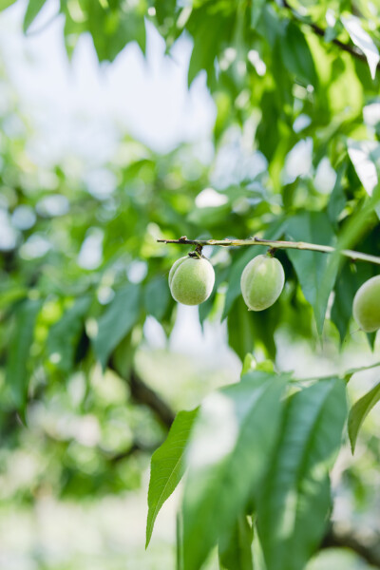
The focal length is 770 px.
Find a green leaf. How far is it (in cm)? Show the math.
Pixel: (168, 465)
Opposite edges: (145, 547), (186, 411)
Span in the image = √((186 - 145)² + (547 - 411)²) = 142 px
Actual span ≈ 9.5 cm
Distance from the camera = focal length · actual span / span in the image = 770 · 9.5 / 142 = 51.5 cm
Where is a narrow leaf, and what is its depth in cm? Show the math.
Pixel: (227, 460)
Opposite edges: (185, 568), (259, 374)
Span in the image = √((259 - 185)² + (568 - 374)²) = 208 px
Actual span ≈ 10.5 cm
Distance from the camera = focal length · actual span / span in the image = 770 · 10.5 / 208 = 38.9 cm
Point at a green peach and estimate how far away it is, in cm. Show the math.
Pixel: (262, 282)
Opposite edges: (254, 310), (269, 256)
Span in the image = √((269 - 254)² + (310 - 256)²) = 56 px
Actual span ≈ 3.9 cm
Distance from the camera = focal length · actual span / span in the image = 770 · 3.9 / 56 = 53.6 cm
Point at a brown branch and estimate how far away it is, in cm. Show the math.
Pixel: (147, 396)
Opposite edges: (110, 360), (173, 421)
Span in the image = √((173 - 110)² + (421 - 360)²) = 88 px
Actual span ≈ 15.8 cm
Distance from the camera = focal length · actual span / span in the image = 770 · 15.8 / 88 = 138.2 cm
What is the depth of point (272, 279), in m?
0.541
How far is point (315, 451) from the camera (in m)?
0.414
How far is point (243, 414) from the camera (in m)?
0.410
